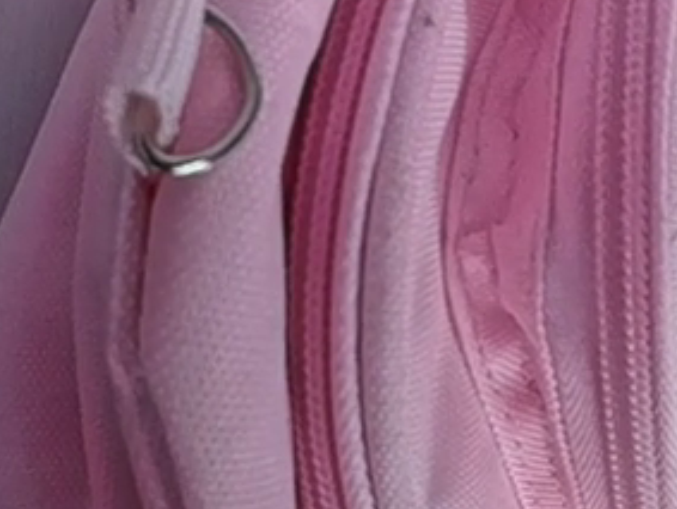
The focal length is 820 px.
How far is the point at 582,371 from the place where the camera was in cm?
10.4

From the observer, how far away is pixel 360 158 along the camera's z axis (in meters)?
0.09

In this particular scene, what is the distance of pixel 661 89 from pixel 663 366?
3.6cm

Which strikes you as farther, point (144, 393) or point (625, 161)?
point (625, 161)

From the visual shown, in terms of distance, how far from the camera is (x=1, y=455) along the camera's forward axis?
0.285 ft

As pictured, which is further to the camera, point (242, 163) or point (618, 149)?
point (618, 149)

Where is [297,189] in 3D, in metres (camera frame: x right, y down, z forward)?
(-0.004, -0.007, 0.083)

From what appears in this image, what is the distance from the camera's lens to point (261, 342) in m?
0.07

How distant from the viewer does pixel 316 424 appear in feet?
0.28

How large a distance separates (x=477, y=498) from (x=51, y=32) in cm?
9.5

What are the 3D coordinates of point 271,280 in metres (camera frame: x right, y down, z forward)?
(-0.006, 0.002, 0.070)

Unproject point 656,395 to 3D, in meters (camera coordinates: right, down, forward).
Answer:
(0.043, 0.019, 0.103)

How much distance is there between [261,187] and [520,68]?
2.15 inches

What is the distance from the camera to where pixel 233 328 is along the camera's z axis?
0.07 metres

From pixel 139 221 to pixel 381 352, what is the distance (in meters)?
0.03

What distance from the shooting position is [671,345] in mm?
102

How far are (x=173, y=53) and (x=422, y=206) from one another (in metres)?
0.04

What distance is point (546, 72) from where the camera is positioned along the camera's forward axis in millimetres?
108

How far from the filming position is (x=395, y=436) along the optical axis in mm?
88

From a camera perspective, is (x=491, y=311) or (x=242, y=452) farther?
(x=491, y=311)
